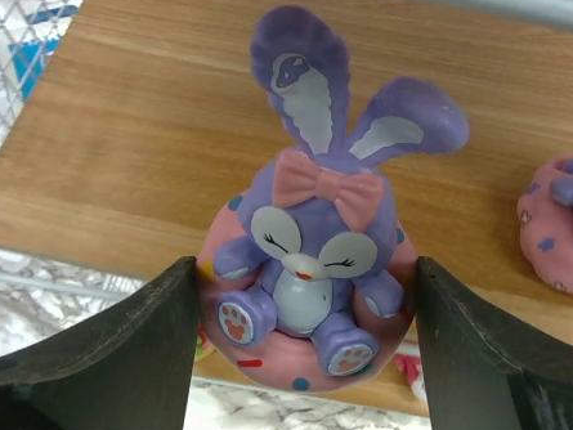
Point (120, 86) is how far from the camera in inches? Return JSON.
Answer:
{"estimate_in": 9}
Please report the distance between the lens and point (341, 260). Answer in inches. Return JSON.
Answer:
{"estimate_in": 5}
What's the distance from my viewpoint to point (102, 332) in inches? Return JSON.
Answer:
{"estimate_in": 4}
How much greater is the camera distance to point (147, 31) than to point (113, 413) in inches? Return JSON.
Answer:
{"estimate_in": 6}
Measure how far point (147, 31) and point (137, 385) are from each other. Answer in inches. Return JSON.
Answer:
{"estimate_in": 7}
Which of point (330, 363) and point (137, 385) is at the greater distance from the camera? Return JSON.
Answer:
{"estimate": "point (330, 363)"}
